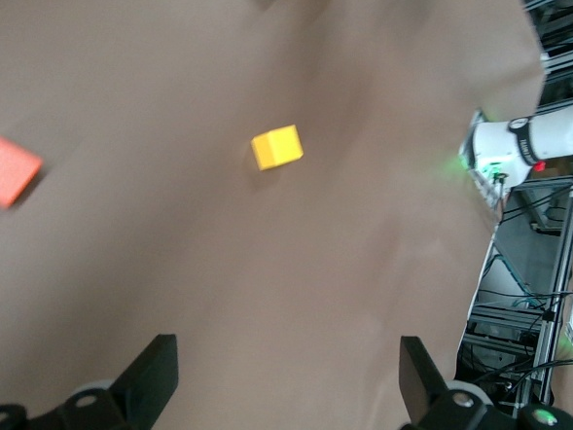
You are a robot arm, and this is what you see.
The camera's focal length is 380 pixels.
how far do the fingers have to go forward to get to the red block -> around 8.4 inches
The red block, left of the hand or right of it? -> left
